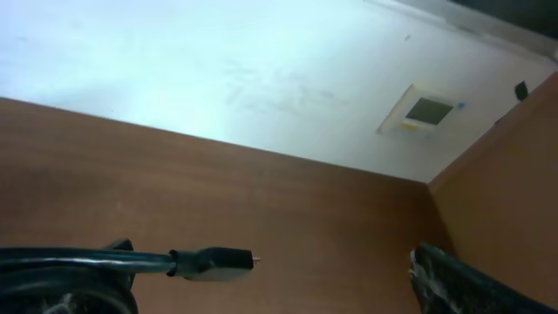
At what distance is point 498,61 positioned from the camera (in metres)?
0.51

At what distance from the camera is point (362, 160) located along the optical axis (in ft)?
2.30

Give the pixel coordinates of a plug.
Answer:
(214, 261)

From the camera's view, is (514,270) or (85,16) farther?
(514,270)

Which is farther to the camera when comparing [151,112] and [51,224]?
[151,112]

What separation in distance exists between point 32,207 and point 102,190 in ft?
0.32

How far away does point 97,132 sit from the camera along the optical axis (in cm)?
57.1

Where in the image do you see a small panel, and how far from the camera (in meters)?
(426,110), 0.569 meters

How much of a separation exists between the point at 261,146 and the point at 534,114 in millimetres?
562

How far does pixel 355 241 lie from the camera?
581 mm

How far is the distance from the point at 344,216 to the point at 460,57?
0.38 m

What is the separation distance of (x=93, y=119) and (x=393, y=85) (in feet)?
2.01

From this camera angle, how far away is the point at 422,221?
0.68 m

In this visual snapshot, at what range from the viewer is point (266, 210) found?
1.858ft

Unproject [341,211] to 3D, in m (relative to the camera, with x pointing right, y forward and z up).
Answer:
(0.142, 0.621, -0.122)

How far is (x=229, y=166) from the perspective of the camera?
24.15 inches

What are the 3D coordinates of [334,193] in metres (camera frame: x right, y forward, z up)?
(0.133, 0.652, -0.086)

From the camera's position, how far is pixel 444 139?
0.65m

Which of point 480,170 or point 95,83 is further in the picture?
point 480,170
